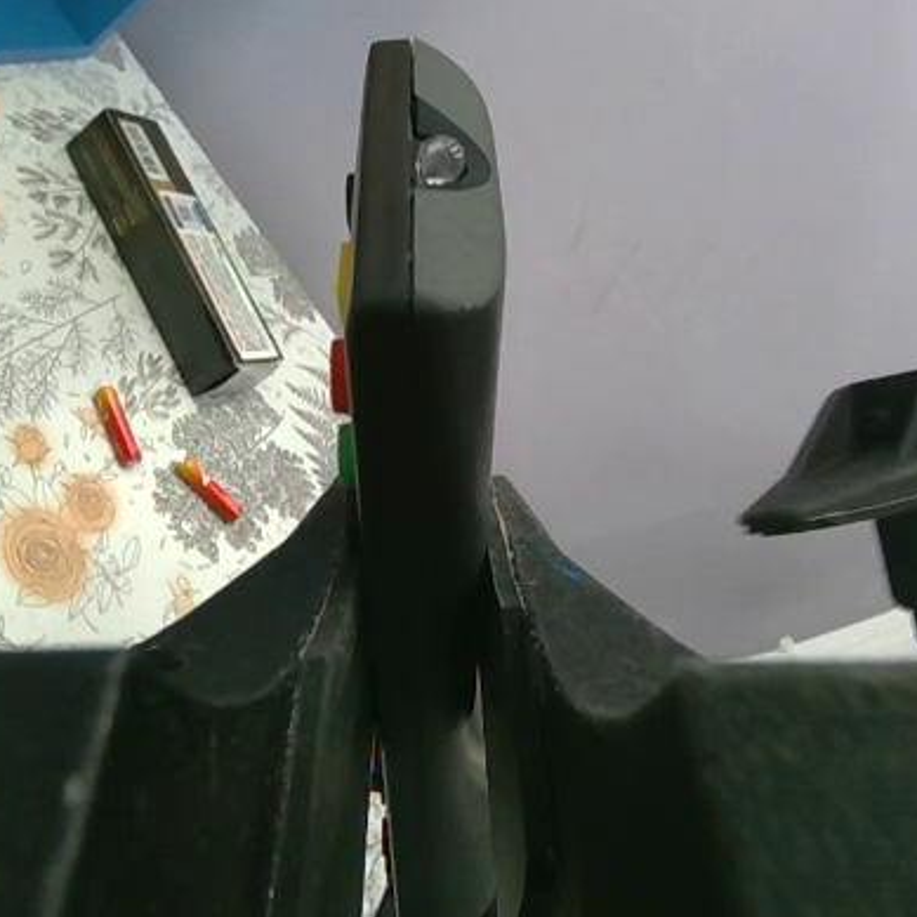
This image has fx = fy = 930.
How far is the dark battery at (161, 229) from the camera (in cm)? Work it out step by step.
Physical span ≈ 19.0 cm
Endpoints: (101, 112), (241, 385)
Span in pixels = √((241 - 101)² + (385 - 112)²) = 307 px
Distance = focal length · physical span / span in pixels = 930 · 19.0 / 307 = 57.6 cm
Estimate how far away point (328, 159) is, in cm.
74.9
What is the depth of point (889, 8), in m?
0.623
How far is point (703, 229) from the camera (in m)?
0.697
